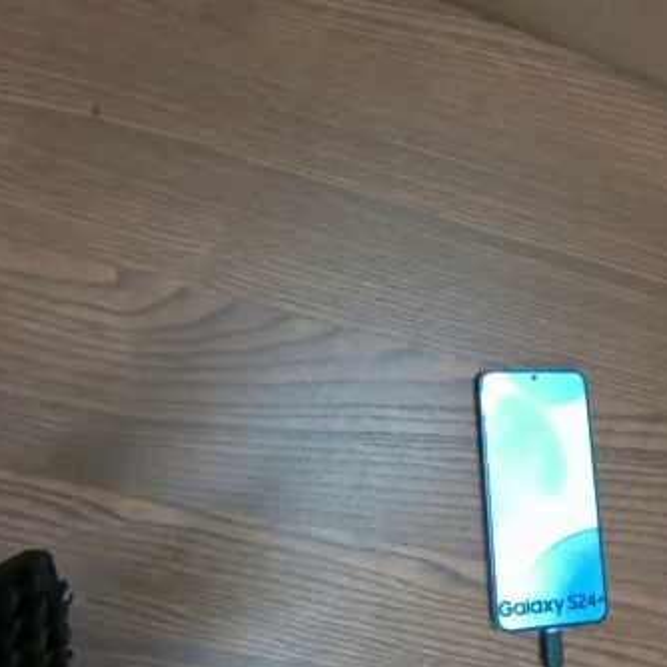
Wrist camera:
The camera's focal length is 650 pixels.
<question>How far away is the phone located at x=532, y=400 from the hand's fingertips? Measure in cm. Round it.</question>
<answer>33 centimeters.</answer>
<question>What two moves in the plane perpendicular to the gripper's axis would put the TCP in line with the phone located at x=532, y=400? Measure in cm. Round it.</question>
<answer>10 centimeters right; 13 centimeters down.</answer>
